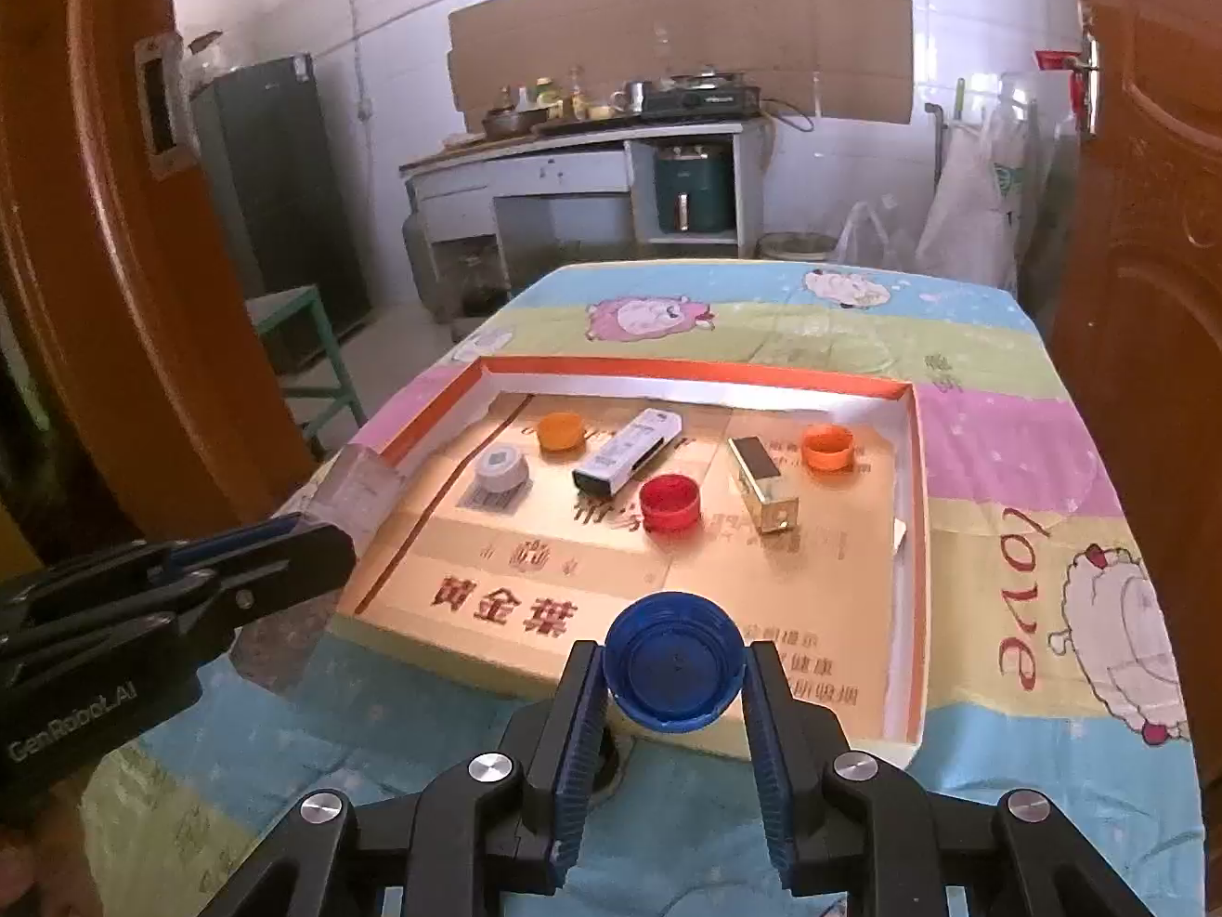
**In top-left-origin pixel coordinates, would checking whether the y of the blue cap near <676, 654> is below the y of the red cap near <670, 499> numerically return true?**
No

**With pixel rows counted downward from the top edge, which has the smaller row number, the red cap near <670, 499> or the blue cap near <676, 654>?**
The red cap

